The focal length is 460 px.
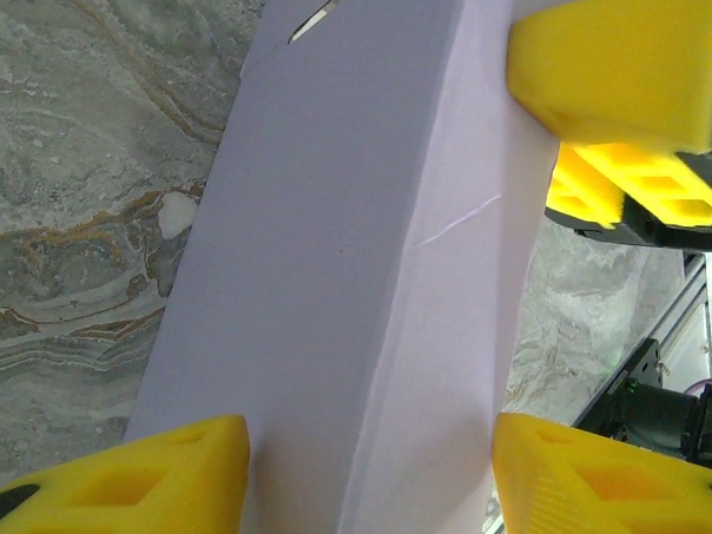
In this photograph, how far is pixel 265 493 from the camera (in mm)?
89

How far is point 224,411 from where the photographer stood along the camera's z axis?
0.382ft

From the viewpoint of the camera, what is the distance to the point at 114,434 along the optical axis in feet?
0.595

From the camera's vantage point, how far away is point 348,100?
11.3 centimetres

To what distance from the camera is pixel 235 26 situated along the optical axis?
7.99 inches

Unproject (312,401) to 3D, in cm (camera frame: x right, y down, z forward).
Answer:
(-0.8, 2.5, 8.7)

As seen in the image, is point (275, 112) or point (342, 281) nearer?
point (342, 281)

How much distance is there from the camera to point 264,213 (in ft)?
0.435

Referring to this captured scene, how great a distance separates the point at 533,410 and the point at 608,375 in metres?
0.146

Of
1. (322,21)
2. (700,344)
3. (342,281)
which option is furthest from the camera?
(700,344)

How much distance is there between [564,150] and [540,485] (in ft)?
0.259

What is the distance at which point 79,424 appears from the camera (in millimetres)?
174

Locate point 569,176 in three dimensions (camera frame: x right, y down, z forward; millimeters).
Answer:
(54, -23, 115)

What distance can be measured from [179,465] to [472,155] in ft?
0.239

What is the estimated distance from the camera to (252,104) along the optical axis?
17.7 centimetres

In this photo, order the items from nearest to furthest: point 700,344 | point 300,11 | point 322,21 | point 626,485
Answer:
point 626,485 < point 322,21 < point 300,11 < point 700,344

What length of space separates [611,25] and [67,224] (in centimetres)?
17.6

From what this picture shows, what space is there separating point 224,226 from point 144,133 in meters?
0.059

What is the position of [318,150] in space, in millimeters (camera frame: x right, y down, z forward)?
(-9, -29, 116)

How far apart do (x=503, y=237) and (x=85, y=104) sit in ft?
0.524

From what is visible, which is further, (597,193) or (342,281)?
(597,193)

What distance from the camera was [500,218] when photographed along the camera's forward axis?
0.092m

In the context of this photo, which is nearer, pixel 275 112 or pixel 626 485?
pixel 626 485
